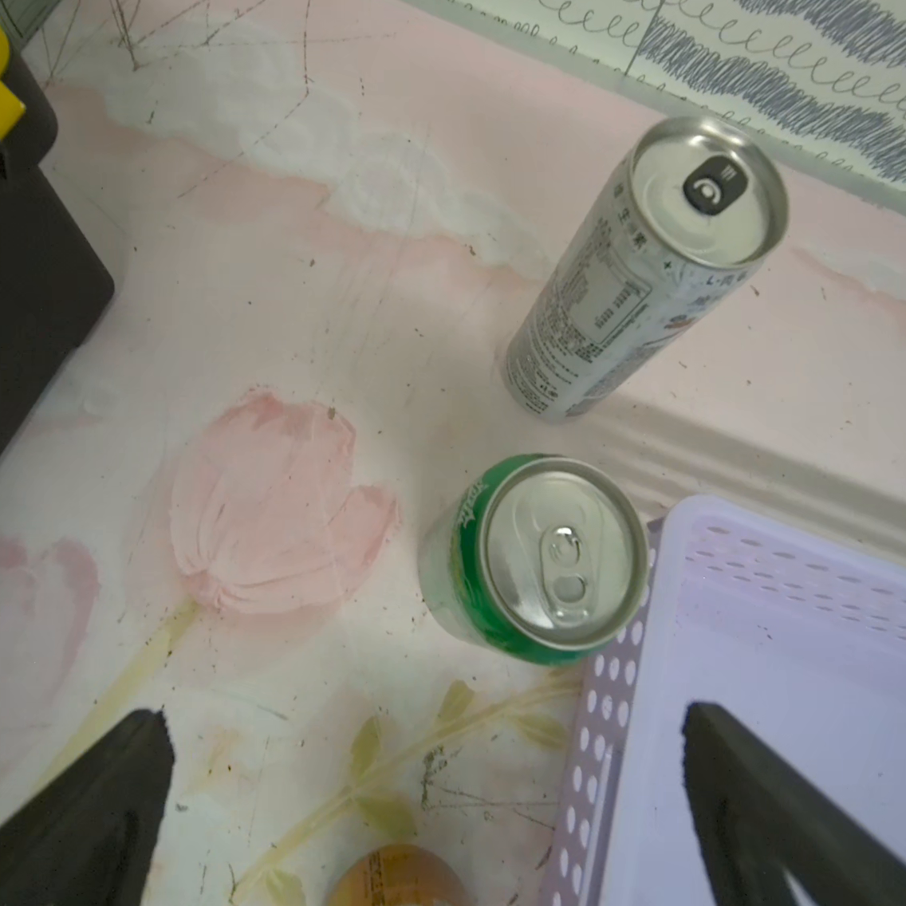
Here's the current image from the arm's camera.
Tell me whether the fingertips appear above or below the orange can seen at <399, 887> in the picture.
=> above
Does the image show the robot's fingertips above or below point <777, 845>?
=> above
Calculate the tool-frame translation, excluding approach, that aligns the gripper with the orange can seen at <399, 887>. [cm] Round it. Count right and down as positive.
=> -1, 14
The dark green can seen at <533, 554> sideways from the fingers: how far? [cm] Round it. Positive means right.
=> 3
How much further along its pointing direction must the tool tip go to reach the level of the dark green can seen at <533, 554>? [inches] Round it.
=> 3
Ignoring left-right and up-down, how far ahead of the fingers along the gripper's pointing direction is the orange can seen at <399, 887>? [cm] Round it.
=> 4
